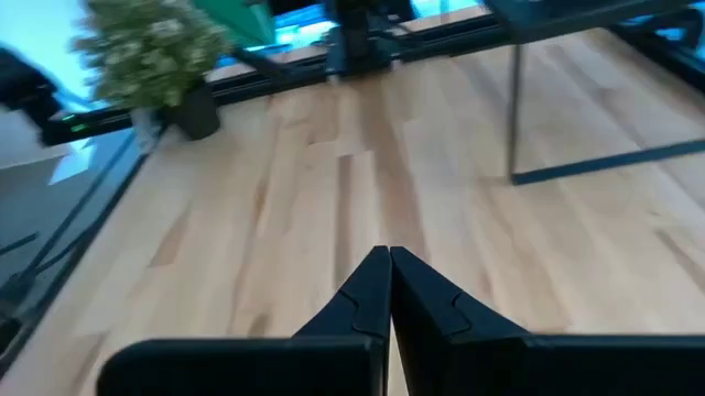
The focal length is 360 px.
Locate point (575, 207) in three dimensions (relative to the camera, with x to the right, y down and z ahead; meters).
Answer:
(0.191, 0.007, 0.315)

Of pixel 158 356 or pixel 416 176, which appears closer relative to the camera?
pixel 158 356

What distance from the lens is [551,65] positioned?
0.48m

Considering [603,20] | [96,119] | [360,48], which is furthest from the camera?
[96,119]

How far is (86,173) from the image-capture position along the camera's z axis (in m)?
0.57

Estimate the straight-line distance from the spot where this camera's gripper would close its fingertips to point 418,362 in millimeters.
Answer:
39

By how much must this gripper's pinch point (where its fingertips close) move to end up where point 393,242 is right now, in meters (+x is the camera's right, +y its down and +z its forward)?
(0.022, 0.022, 0.224)

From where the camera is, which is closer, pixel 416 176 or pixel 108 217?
pixel 416 176

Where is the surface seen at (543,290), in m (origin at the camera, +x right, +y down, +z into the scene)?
(0.139, 0.069, 0.268)

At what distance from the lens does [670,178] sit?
31.3cm

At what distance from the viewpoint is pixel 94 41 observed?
0.43m

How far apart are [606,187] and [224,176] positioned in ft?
1.42

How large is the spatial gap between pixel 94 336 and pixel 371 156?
1.105 ft

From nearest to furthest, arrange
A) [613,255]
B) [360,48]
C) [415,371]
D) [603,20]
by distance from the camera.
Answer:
[415,371] < [603,20] < [613,255] < [360,48]

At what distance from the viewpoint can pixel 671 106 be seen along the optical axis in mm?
376

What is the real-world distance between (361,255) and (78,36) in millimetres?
443

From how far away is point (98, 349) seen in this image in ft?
1.06

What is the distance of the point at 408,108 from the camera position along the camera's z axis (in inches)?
19.37

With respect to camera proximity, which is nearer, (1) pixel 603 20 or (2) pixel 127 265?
(1) pixel 603 20

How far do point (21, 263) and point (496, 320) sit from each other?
587 mm

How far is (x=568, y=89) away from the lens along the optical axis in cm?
43.8

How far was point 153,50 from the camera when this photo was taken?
1.434ft

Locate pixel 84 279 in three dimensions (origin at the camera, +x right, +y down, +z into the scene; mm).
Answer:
(-305, 90, 393)

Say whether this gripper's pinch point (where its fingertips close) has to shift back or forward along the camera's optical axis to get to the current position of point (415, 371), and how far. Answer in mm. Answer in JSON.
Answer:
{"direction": "back", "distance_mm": 33}

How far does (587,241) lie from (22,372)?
507 millimetres

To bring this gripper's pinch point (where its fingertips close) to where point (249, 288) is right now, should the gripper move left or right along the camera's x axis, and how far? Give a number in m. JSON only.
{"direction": "left", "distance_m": 0.113}

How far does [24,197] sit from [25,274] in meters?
0.21
